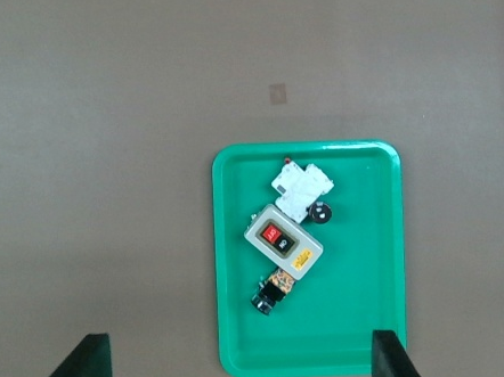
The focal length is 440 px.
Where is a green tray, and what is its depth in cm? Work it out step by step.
Location: (359, 327)
Opposite edges: (305, 141), (314, 376)
Apparent size = √((314 - 305)² + (376 - 141)²) = 235 px
Actual size ≈ 33.1 cm
Depth = focal length · actual size / apparent size = 440 · 33.1 / 235 = 62.0 cm
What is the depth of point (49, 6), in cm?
63.3
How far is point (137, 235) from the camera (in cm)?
64.0
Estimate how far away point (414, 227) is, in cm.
64.7
